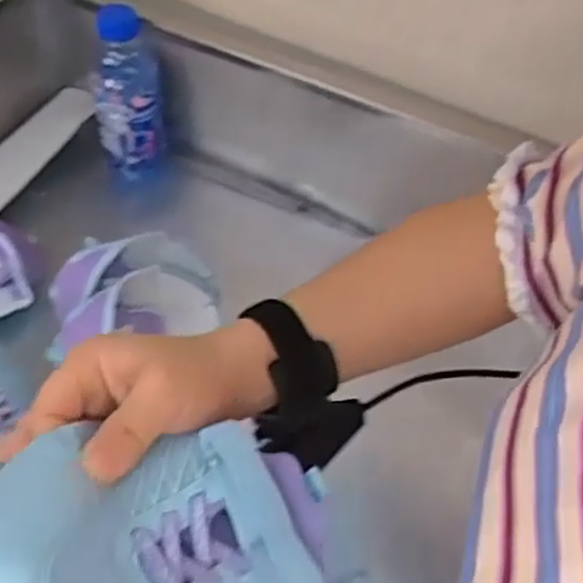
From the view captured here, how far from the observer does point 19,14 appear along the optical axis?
0.813 meters

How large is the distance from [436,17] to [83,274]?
0.414 metres

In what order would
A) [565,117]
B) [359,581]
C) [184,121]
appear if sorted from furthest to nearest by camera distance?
[184,121] → [565,117] → [359,581]

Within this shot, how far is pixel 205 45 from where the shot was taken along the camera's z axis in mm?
768

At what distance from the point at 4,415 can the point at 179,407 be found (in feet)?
1.165

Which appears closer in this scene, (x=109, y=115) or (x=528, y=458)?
(x=528, y=458)

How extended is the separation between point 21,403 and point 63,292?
0.128 metres

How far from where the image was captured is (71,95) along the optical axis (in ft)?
3.069

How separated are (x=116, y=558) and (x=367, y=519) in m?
0.307

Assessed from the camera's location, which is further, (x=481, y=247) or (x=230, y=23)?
(x=230, y=23)

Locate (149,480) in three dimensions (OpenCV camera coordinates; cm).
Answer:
(-5.9, 7.8, 32.0)

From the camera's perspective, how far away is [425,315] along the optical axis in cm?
42.4

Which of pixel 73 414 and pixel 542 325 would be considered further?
pixel 542 325

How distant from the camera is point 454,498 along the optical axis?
1.851 ft

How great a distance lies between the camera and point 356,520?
0.562 meters

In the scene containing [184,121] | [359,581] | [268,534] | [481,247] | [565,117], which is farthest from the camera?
[184,121]

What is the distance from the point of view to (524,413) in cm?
32.9

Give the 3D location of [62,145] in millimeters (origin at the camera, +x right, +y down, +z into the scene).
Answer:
(-277, -177, 918)

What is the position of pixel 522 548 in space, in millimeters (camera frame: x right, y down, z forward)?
(88, 98, 300)

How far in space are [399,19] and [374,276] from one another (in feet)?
1.384

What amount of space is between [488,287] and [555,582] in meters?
0.184

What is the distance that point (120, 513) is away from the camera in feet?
0.999

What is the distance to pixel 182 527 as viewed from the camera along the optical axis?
1.009ft
